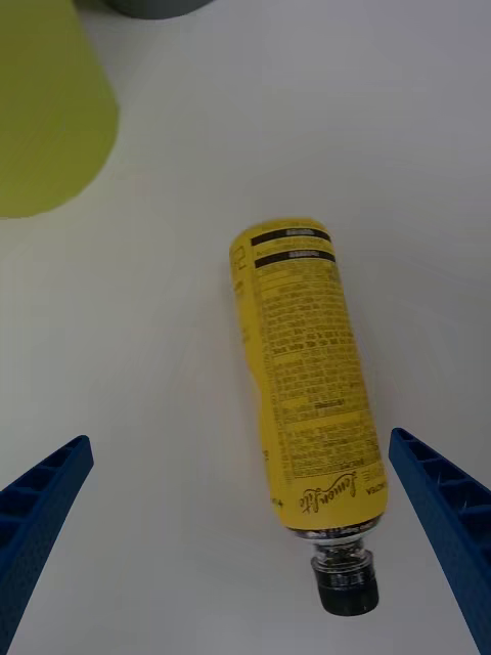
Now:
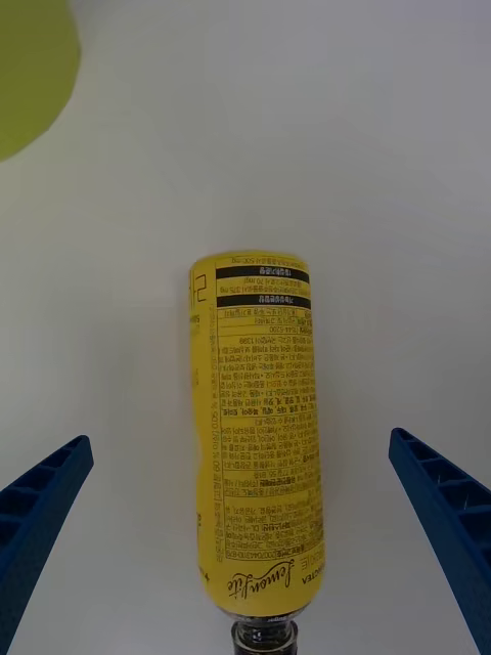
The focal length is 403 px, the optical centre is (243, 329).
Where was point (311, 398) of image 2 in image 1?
[348, 334]
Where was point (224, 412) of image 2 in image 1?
[274, 352]
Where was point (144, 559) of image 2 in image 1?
[221, 517]
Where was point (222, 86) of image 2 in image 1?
[234, 112]
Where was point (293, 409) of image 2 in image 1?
[333, 342]
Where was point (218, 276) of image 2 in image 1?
[253, 244]
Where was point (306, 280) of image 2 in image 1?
[327, 239]
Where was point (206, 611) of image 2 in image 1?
[284, 560]
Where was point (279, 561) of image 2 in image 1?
[343, 473]
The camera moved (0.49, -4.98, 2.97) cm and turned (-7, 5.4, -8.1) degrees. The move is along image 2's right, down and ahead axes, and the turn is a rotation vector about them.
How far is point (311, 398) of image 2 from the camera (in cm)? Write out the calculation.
In image 1: (348, 334)
Lens distortion: small
With the camera's turn undone = (348, 334) rotated by (7, -5.4, 8.1) degrees = (310, 297)
Shift in y = 297 − 398 = -101 px
Pixels from centre = 297 − 329 = -32 px
Depth = (focal length × move down − pixels from centre × move ahead) / shift = (403 × (-4.98) − (-32) × 2.97) / (-101) = (-2006.94 − (-95.04)) / (-101) = -1911.9 / (-101) = 18.9 cm
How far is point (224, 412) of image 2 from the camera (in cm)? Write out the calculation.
In image 1: (274, 352)
Lens distortion: small
With the camera's turn undone = (274, 352) rotated by (7, -5.4, 8.1) degrees = (236, 304)
Shift in y = 304 − 412 = -108 px
Pixels from centre = 304 − 329 = -25 px
Depth = (focal length × move down − pixels from centre × move ahead) / shift = (403 × (-4.98) − (-25) × 2.97) / (-108) = (-2006.94 − (-74.25)) / (-108) = -1932.69 / (-108) = 17.9 cm
